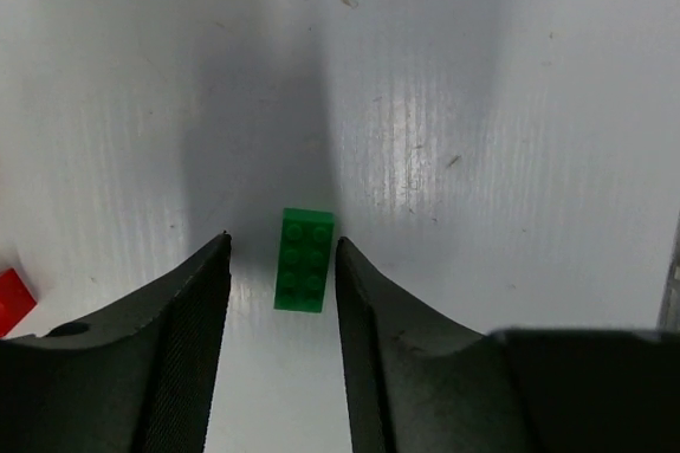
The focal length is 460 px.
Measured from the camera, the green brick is 5.8 inches away.
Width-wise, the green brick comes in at 0.6 inches.
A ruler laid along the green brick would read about 1.3 inches.
